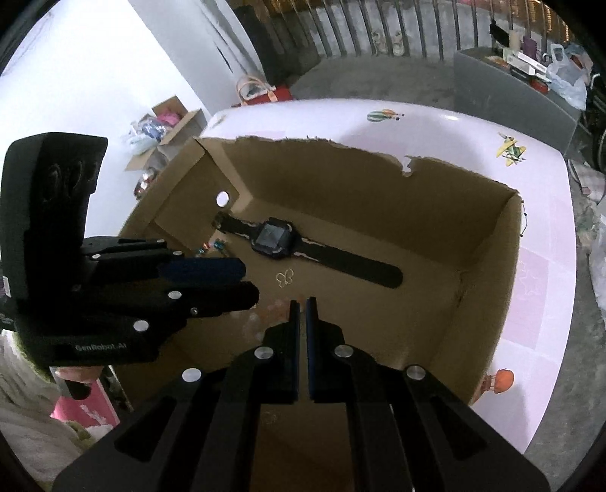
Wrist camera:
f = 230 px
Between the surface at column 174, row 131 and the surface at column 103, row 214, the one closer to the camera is the surface at column 174, row 131.
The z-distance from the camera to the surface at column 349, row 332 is 18.7 cm.
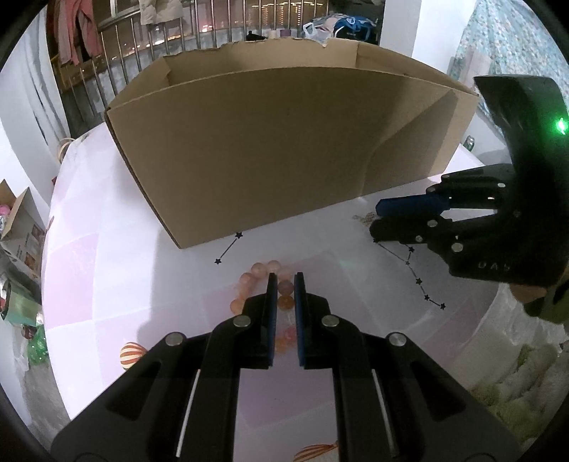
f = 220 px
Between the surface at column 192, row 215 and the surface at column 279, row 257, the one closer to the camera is the surface at column 192, row 215.
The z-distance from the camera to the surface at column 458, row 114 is 13.8 cm.
